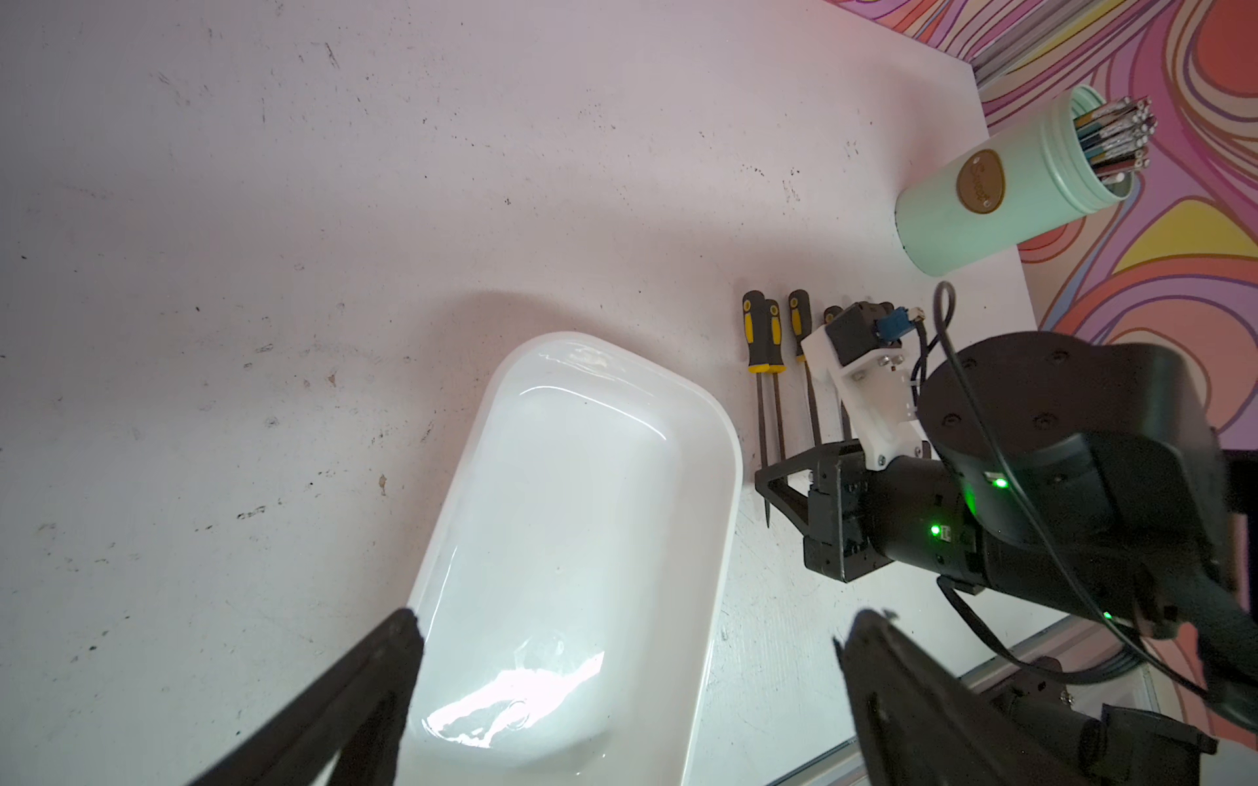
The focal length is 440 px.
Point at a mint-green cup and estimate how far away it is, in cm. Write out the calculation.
Pixel: (1000, 184)
Edges: (989, 138), (1030, 238)
Apparent size = sqrt((1030 - 989)^2 + (238 - 138)^2) = 108 px
Real size ≈ 9.9 cm
Distance from the camera = focal length * real size / apparent size = 440 * 9.9 / 108 = 40.3 cm
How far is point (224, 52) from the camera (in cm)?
25.9
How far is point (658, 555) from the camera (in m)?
0.31
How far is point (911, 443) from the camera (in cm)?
26.4
